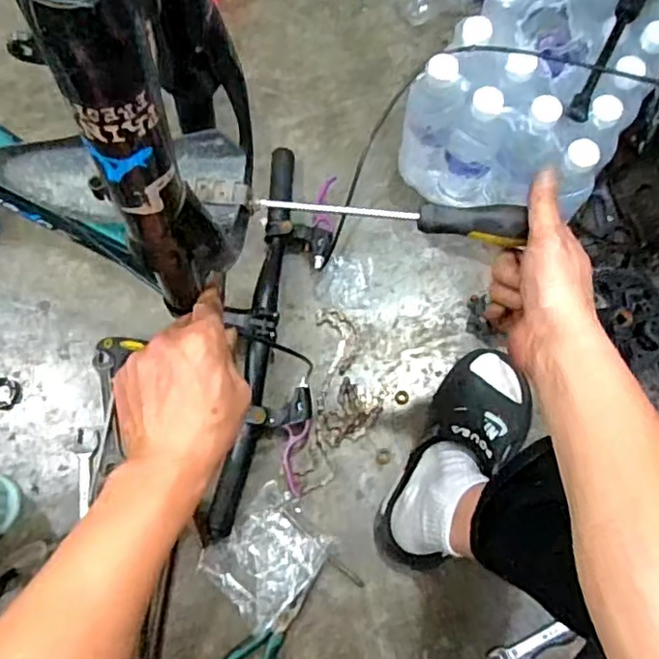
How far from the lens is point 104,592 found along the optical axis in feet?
1.066

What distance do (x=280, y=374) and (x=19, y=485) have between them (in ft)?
1.146

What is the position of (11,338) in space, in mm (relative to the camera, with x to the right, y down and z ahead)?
(-424, 12, 839)

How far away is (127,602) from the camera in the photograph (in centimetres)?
33.4

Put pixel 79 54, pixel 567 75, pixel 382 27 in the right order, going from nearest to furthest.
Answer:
pixel 79 54, pixel 567 75, pixel 382 27

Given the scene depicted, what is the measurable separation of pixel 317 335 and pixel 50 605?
21.32 inches

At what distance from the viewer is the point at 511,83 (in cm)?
69.5

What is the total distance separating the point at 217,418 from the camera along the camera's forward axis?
0.404 meters

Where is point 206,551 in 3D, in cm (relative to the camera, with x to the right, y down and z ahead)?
(-14.4, 26.0, 72.8)

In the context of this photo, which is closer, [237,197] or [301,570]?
[237,197]

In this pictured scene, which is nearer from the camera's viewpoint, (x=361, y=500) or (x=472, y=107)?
(x=472, y=107)

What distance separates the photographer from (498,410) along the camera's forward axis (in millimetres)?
724

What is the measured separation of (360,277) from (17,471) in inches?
19.77

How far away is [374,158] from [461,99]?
0.698 feet

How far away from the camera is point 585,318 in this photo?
0.404 metres

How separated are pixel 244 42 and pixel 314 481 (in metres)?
0.648

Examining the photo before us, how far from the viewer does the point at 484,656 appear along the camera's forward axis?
2.314 feet

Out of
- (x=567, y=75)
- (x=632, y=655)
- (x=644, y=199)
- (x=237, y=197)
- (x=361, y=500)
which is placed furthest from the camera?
(x=644, y=199)

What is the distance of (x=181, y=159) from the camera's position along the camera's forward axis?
1.570 feet

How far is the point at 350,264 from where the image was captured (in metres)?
0.849

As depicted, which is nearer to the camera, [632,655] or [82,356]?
[632,655]

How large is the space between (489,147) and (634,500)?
497mm

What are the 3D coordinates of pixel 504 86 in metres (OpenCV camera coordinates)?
(0.195, -0.270, 0.695)
